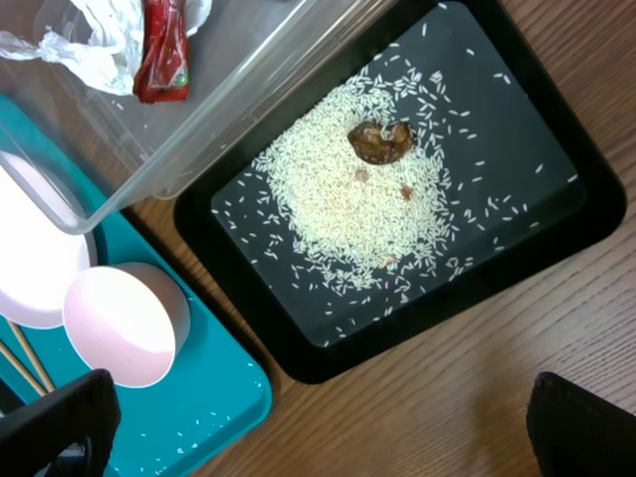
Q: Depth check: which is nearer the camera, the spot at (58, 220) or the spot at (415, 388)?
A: the spot at (58, 220)
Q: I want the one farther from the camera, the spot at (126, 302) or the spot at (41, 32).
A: the spot at (126, 302)
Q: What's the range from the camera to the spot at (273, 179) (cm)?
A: 34.6 cm
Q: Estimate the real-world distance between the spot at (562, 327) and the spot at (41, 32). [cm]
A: 47.0 cm
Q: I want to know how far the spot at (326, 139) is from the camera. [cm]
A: 32.3 cm
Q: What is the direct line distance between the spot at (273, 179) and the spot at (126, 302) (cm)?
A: 19.6 cm
